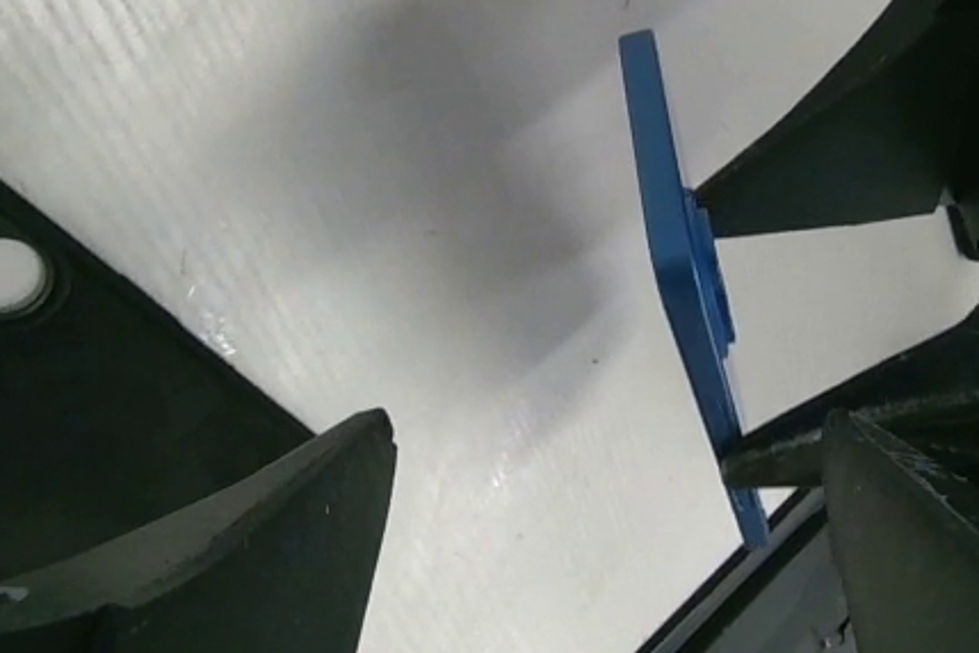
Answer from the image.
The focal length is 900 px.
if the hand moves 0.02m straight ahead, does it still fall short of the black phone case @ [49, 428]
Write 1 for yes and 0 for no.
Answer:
1
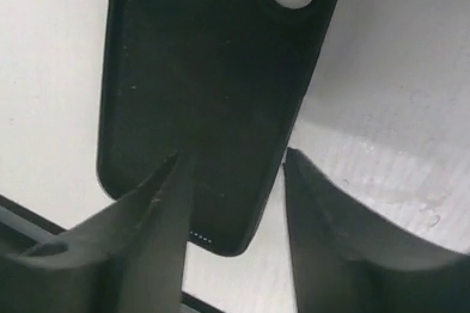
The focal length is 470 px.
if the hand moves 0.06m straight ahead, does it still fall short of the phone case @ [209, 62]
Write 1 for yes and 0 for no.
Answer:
0
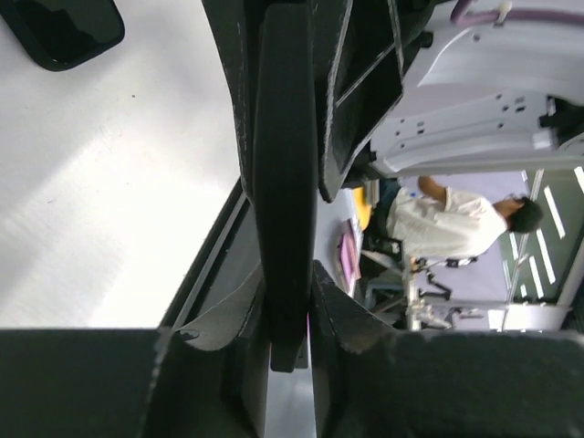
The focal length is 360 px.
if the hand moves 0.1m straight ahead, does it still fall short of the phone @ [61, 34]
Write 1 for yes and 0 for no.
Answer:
1
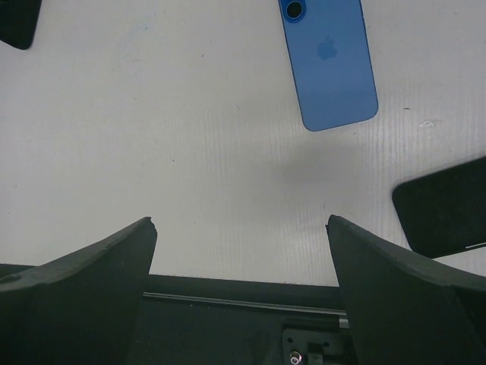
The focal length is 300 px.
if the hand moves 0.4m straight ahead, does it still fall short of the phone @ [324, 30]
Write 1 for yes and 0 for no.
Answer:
0
